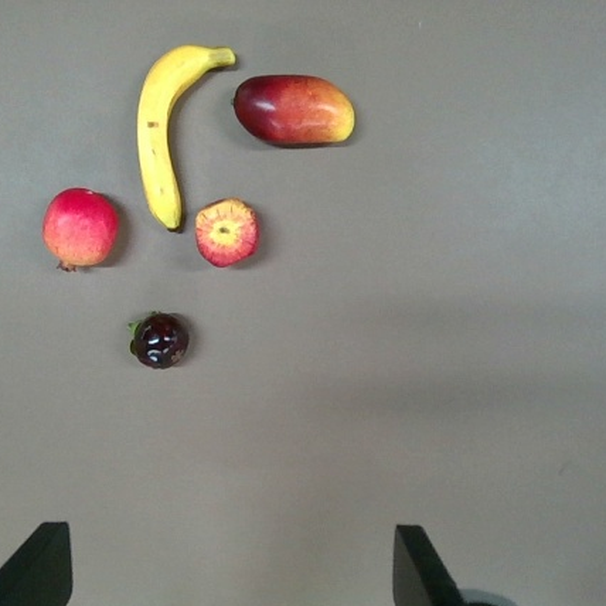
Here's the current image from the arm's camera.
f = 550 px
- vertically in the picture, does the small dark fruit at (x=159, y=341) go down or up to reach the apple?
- Up
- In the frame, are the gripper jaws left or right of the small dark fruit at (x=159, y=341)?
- Right
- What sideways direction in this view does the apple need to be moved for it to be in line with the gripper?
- Right
